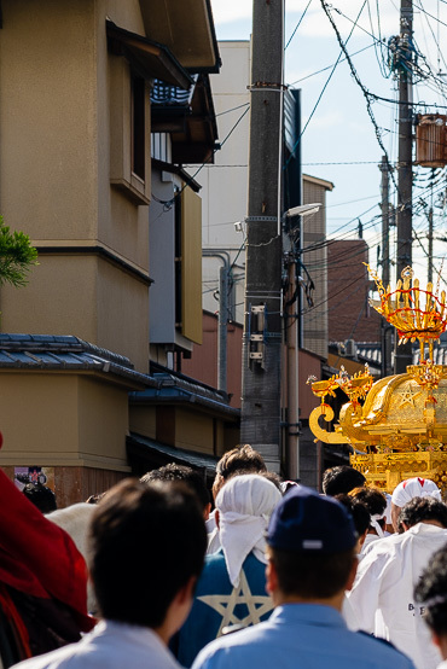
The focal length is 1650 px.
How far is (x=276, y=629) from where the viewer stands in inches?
168

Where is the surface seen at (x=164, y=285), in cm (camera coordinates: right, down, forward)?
(-90, -75, 2550)

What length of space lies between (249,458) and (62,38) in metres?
12.6

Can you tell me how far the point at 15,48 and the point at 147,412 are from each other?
4745mm

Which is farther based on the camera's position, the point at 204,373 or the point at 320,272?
the point at 320,272

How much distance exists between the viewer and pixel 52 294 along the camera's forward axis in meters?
19.7

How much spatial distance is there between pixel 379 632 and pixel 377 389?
7089 millimetres

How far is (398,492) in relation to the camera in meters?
11.1

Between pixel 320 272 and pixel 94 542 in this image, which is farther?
pixel 320 272

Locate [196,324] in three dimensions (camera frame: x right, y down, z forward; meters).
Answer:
(-0.47, -0.18, 28.91)

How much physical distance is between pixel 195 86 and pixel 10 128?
19.0 feet

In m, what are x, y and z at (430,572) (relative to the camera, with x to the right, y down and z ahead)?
(0.49, 0.56, 3.84)

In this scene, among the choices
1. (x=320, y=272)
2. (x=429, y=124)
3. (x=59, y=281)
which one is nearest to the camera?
(x=59, y=281)

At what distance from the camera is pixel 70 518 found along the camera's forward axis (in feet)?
25.8

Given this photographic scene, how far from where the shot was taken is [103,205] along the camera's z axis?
20.2 m

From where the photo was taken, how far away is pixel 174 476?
7860 mm

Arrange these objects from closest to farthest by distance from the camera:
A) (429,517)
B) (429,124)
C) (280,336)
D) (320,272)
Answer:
(429,517), (280,336), (429,124), (320,272)

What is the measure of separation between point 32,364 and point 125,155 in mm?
4652

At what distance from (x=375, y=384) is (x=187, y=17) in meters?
8.64

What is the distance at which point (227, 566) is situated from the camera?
267 inches

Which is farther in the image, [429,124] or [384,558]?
[429,124]

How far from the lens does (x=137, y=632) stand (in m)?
3.45

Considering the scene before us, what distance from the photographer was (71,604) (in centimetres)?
670
